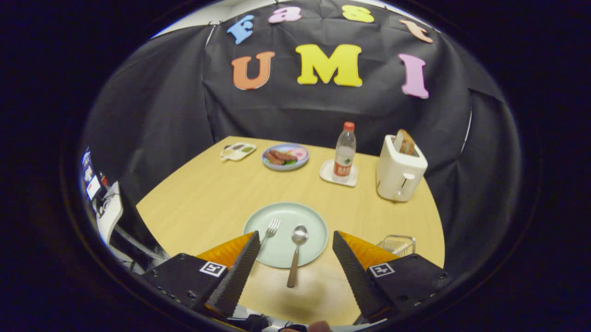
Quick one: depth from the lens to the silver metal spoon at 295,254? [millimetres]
It's roughly 272 millimetres from the lens.
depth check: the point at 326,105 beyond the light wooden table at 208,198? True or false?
true
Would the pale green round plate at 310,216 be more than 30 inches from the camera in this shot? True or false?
false
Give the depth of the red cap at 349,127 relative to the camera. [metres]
It's 0.387 metres away.
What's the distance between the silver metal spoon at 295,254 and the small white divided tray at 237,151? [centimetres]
Roughly 61.5 centimetres.
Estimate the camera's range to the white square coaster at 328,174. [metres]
It's 0.545 metres away.
